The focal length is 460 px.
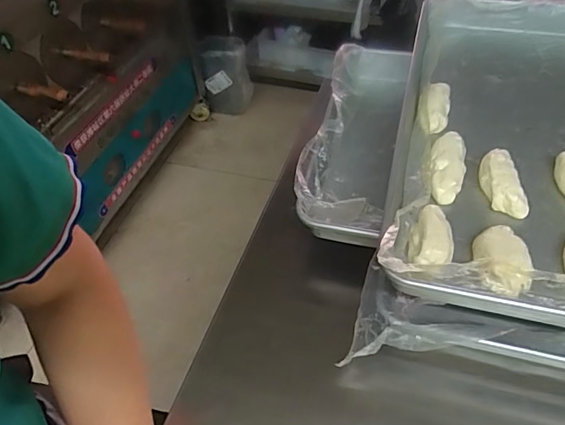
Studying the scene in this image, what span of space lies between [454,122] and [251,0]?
185.9 cm

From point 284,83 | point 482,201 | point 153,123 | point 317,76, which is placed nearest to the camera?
point 482,201

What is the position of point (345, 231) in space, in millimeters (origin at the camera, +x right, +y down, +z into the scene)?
(74, 22, 532)

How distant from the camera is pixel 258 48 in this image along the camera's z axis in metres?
2.375

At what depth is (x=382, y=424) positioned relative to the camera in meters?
0.639

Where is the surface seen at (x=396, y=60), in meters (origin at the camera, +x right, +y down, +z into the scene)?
(0.194, -0.259, 0.780)

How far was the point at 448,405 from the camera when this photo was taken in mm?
609

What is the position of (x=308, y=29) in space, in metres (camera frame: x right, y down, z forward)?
(0.126, -0.872, 2.179)

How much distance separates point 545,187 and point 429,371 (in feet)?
0.912

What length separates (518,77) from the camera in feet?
2.264

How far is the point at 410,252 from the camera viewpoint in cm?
52.4

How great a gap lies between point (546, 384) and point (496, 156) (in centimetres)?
27.4

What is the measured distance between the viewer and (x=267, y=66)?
2.444m

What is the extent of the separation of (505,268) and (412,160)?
16.4 centimetres

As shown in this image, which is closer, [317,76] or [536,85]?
[536,85]

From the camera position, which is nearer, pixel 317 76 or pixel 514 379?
pixel 514 379

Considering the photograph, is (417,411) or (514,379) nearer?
(514,379)

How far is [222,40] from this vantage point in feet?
7.003

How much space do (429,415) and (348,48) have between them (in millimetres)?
591

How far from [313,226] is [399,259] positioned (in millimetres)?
108

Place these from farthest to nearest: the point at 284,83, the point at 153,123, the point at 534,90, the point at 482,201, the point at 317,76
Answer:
the point at 284,83 → the point at 317,76 → the point at 153,123 → the point at 534,90 → the point at 482,201

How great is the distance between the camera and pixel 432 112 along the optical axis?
610 mm

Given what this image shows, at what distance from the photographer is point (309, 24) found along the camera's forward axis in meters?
2.163
